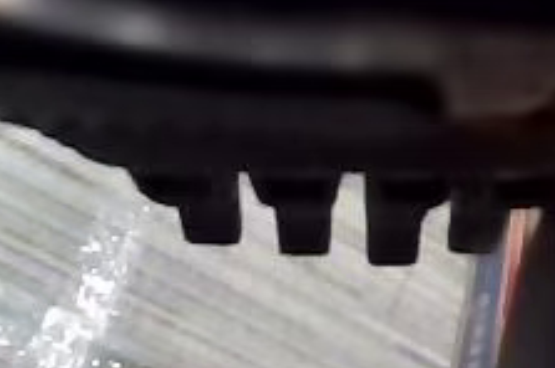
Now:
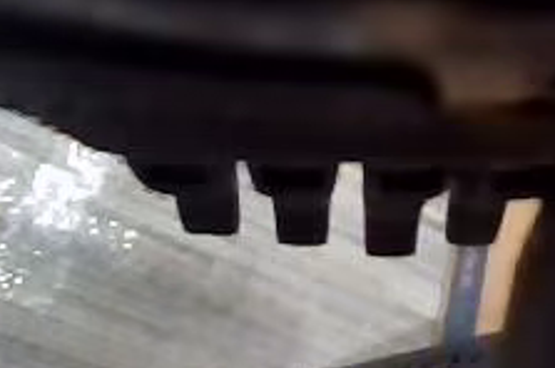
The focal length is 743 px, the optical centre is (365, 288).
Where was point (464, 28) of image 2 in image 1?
on the gripper
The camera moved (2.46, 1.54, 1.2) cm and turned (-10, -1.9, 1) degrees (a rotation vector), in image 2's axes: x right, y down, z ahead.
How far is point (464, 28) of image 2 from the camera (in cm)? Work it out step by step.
Match in image 1: it moves with the camera, so can't triangulate
Depth by eye ≈ 5.2 cm
